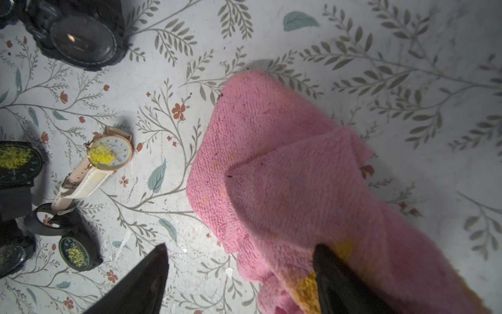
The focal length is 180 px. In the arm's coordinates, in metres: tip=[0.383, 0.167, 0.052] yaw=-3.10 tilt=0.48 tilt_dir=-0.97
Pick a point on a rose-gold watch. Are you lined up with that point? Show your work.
Rose-gold watch: pixel (109, 152)
Going straight down, the gripper lands at: (259, 220)
Gap right in the image ≈ -0.125 m
Gap up in the image ≈ 0.047 m
Image right, in the arm's axes = (cos(yaw), sin(yaw)) = (cos(-3.10), sin(-3.10)) = (-0.999, -0.042)
Image up, in the arm's axes = (-sin(yaw), cos(yaw)) = (0.042, -0.999)
Move = gap right × image right + gap up × image up = -0.125 × (-0.999, -0.042) + 0.047 × (0.042, -0.999) = (0.127, -0.042) m
Target = tip + move = (0.383, 0.167) + (0.127, -0.042) = (0.510, 0.125) m
Length of the move = √(0.127² + (-0.042)²) = 0.134 m
Lined up (within 0.02 m)? 0.134 ≥ 0.02, so no
